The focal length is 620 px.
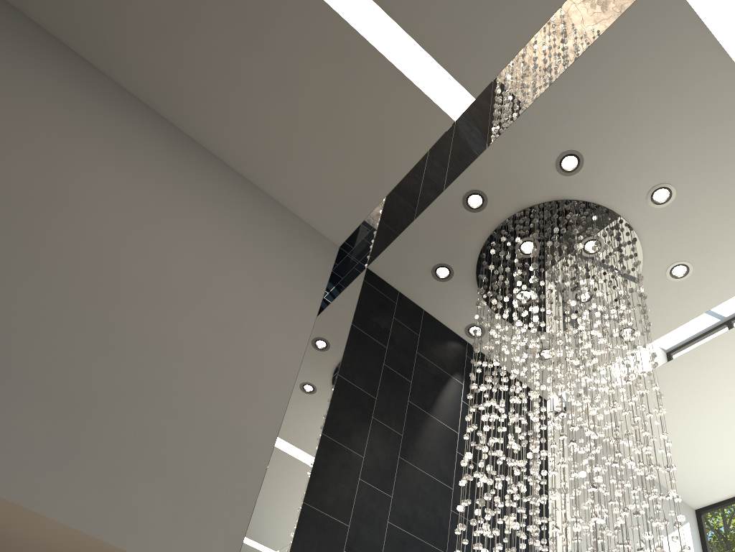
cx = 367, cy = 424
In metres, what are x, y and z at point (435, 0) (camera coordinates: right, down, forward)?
(0.41, -2.57, 3.75)

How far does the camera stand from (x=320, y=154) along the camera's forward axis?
4.65m

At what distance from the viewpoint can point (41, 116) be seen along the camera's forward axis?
155 inches

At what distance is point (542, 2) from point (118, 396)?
11.1 feet

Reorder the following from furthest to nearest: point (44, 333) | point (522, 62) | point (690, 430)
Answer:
point (690, 430)
point (522, 62)
point (44, 333)

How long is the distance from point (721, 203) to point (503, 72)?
1837mm

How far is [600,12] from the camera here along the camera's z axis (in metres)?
3.66

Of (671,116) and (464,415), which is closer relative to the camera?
(671,116)

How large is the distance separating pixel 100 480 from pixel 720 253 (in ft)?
15.2

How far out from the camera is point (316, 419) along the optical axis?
168 inches

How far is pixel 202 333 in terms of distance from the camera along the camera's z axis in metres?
3.99

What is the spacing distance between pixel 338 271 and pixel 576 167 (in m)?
1.95

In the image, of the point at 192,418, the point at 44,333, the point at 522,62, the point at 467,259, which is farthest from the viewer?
the point at 467,259

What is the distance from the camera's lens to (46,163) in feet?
12.5

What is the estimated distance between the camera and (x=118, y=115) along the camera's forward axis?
435 centimetres

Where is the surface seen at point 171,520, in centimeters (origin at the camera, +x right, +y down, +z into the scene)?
(-105, 51, 333)

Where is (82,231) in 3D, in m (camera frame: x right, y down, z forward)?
(-1.73, -1.18, 3.76)

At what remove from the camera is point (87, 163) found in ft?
13.1

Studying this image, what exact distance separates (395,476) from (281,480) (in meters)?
0.97

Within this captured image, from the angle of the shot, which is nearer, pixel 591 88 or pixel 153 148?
pixel 591 88

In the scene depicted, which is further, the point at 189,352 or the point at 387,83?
the point at 387,83

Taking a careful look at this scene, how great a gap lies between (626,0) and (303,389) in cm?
304

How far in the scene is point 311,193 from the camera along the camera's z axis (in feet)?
16.1
